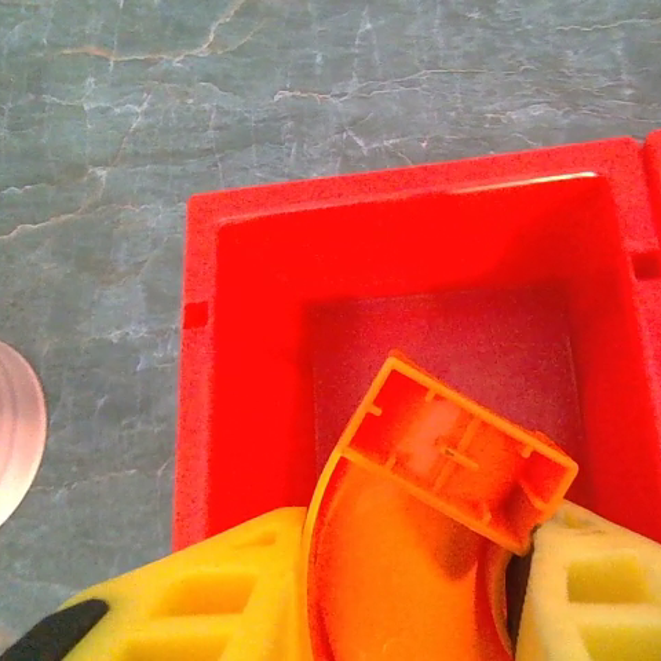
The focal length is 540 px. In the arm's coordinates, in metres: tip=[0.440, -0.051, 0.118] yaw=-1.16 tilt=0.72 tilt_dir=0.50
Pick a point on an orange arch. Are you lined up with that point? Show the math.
Orange arch: at (445, 475)
Going straight down, the gripper lands at: (417, 532)
Gap right in the picture ≈ 0.005 m
Gap up in the picture ≈ 0.010 m
Picture right, in the arm's axes = (cos(yaw), sin(yaw)) = (cos(-1.16), sin(-1.16)) = (0.399, -0.917)
Picture up, in the arm's axes = (-sin(yaw), cos(yaw)) = (0.917, 0.399)
Move = gap right × picture right + gap up × picture up = 0.005 × (0.399, -0.917) + 0.010 × (0.917, 0.399) = (0.011, -0.001) m
Target = tip + move = (0.440, -0.051) + (0.011, -0.001) = (0.451, -0.052) m
Length of the move = √(0.011² + (-0.001)²) = 0.011 m
Lined up (within 0.02 m)? 0.011 < 0.02, so yes
